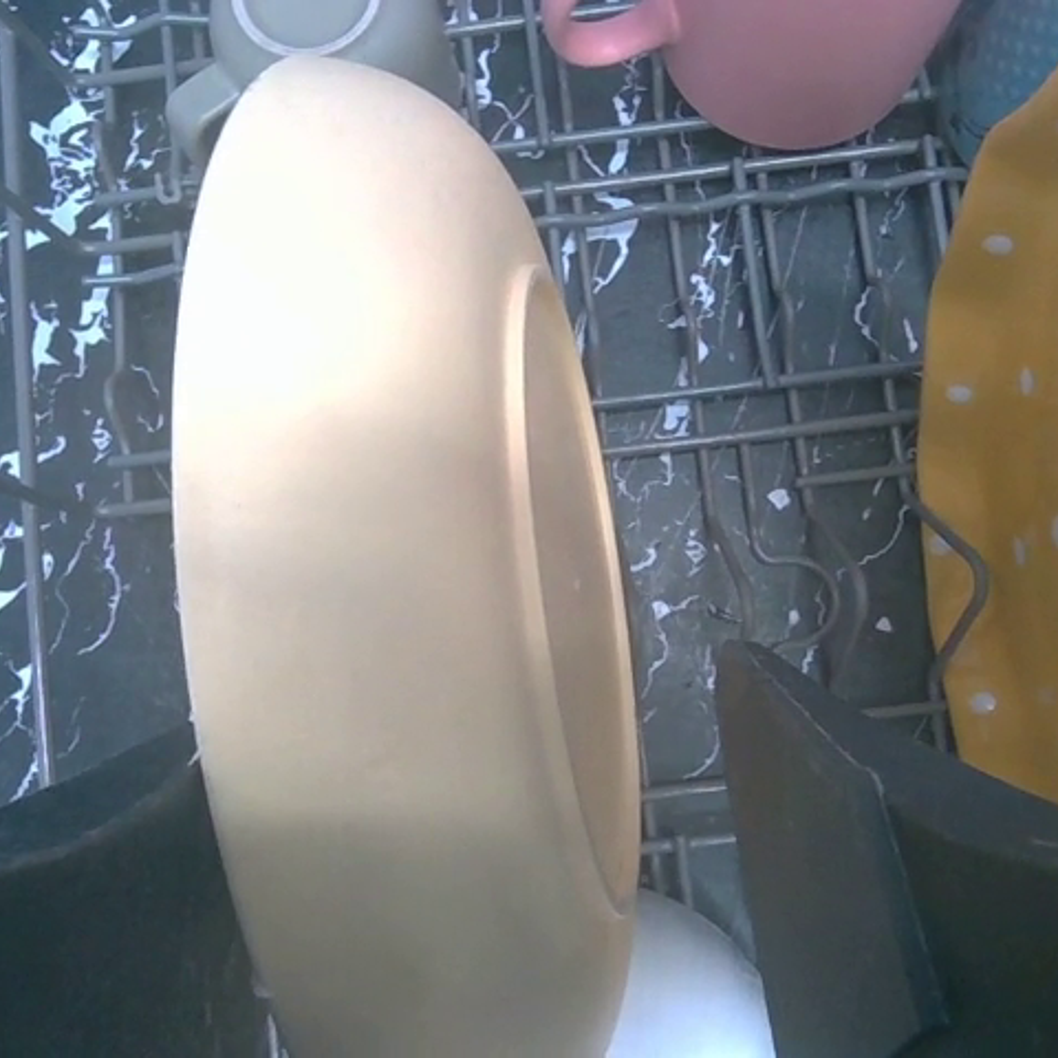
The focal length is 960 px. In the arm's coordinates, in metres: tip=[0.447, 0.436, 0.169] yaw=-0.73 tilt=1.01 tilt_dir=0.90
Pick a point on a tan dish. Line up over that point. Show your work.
Tan dish: at (406, 649)
Going straight down, the gripper lands at: (529, 661)
Offset right in the picture ≈ -0.006 m
Offset up in the picture ≈ 0.001 m
Picture right, in the arm's axes = (cos(yaw), sin(yaw)) = (cos(-0.73), sin(-0.73)) = (0.745, -0.667)
Picture up, in the arm's axes = (-sin(yaw), cos(yaw)) = (0.667, 0.745)
Move = offset right · picture right + offset up · picture up = -0.006 · (0.745, -0.667) + 0.001 · (0.667, 0.745) = (-0.004, 0.005) m
New position = tip + move = (0.447, 0.436) + (-0.004, 0.005) = (0.443, 0.441) m
Distance to move = √((-0.004)² + 0.005²) = 0.006 m
Lined up before moving (within 0.02 m)? 0.006 < 0.02, so yes
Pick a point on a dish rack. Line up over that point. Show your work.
Dish rack: at (743, 258)
Going straight down, the gripper lands at: (529, 661)
Offset right in the picture ≈ 0.055 m
Offset up in the picture ≈ 0.124 m
Picture right, in the arm's axes = (cos(yaw), sin(yaw)) = (cos(-0.73), sin(-0.73)) = (0.745, -0.667)
Picture up, in the arm's axes = (-sin(yaw), cos(yaw)) = (0.667, 0.745)
Move = offset right · picture right + offset up · picture up = 0.055 · (0.745, -0.667) + 0.124 · (0.667, 0.745) = (0.124, 0.056) m
New position = tip + move = (0.447, 0.436) + (0.124, 0.056) = (0.571, 0.492) m
Distance to move = √(0.124² + 0.056²) = 0.136 m
Lined up before moving (within 0.02 m)? 0.136 ≥ 0.02, so no
